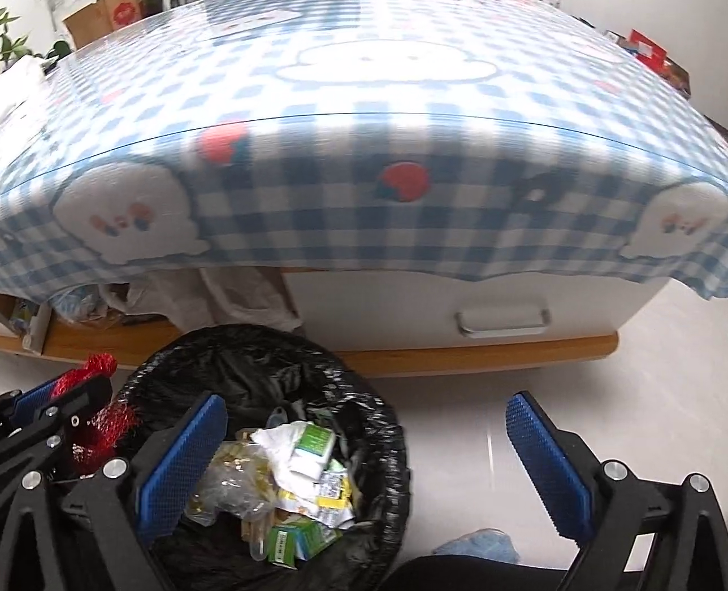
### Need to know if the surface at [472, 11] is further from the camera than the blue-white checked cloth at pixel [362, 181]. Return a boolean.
True

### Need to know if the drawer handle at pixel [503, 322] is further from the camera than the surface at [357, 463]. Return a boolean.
True

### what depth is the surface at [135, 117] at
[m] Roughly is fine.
~0.14 meters.

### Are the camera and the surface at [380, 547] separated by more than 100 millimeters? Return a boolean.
True

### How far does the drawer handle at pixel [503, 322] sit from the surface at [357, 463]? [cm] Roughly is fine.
~19 centimeters.

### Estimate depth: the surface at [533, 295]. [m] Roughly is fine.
~0.30 meters.

